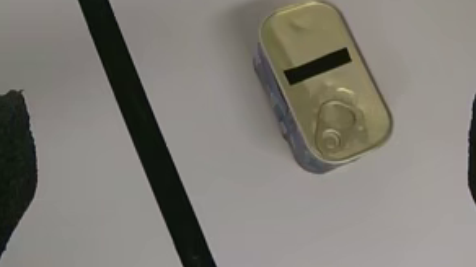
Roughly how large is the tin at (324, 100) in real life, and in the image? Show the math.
True size ≈ 10.0 cm
Endpoints: (280, 9), (353, 158)
Size in the image = sqrt((353 - 280)^2 + (158 - 9)^2) = 166 px
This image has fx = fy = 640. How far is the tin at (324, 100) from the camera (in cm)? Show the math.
Depth = focal length * true size / size in the image = 640 * 10.0 / 166 = 38.6 cm
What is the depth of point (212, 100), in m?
0.414
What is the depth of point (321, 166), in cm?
38.4
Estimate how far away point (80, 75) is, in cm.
40.1
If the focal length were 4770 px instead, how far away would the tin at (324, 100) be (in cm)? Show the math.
Depth = focal length * true size / size in the image = 4770 * 10.0 / 166 = 287.3 cm
